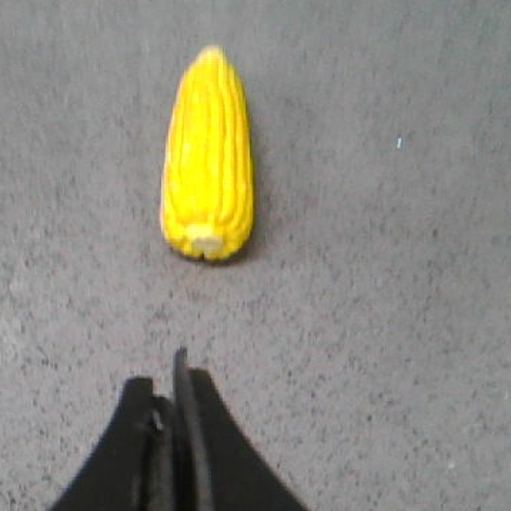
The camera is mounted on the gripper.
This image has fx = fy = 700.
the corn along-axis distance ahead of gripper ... 264 millimeters
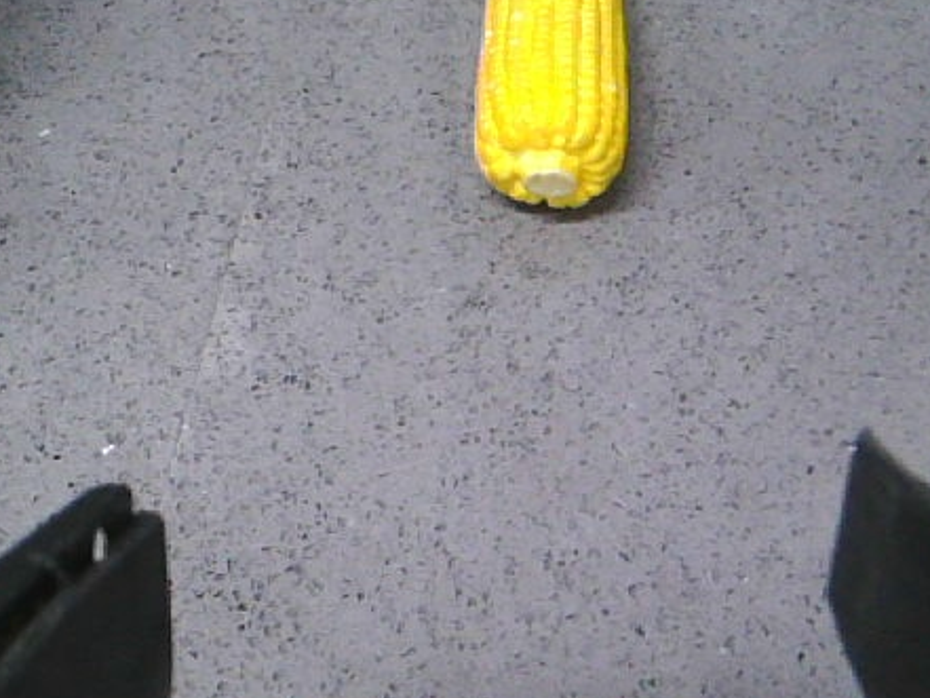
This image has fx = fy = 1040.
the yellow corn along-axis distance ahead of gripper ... 249 millimeters
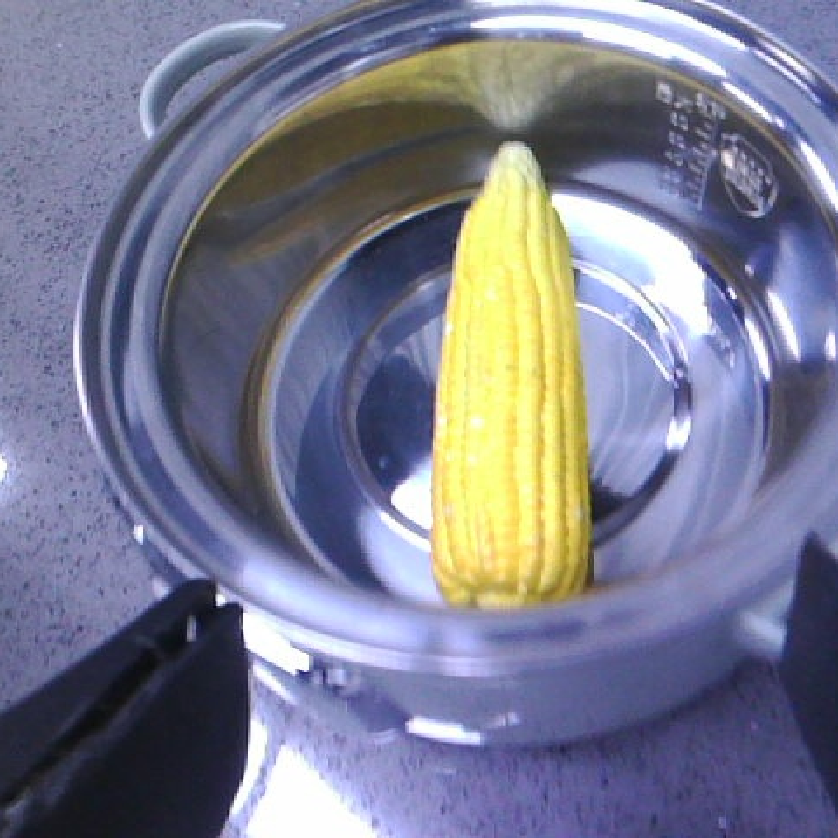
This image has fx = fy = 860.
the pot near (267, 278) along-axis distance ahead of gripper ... 203 millimeters
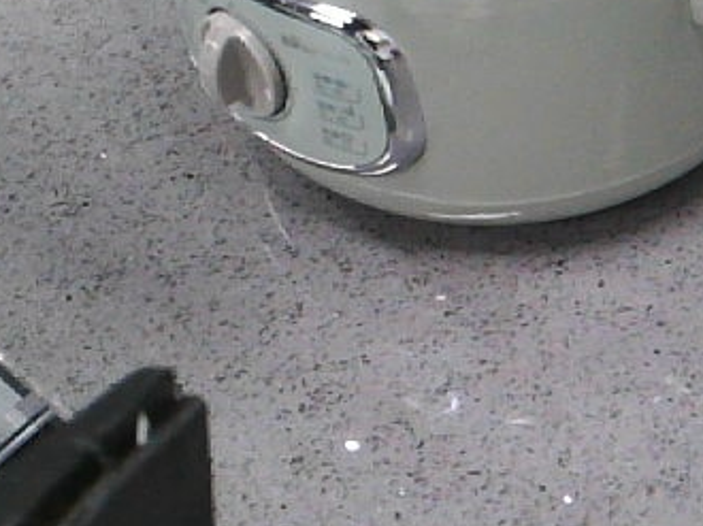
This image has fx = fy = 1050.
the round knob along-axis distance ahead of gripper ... 241 millimeters
